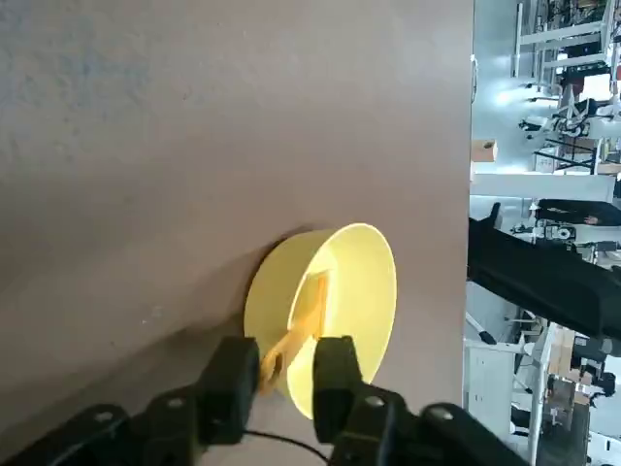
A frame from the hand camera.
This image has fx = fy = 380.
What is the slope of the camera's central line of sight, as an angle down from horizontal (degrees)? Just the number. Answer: 38
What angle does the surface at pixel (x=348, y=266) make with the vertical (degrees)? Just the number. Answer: 21
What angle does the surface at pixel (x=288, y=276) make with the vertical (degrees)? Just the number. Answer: 15
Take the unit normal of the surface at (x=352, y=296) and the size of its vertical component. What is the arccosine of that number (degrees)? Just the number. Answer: 69
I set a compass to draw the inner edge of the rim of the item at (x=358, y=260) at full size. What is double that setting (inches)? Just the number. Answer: 4.3
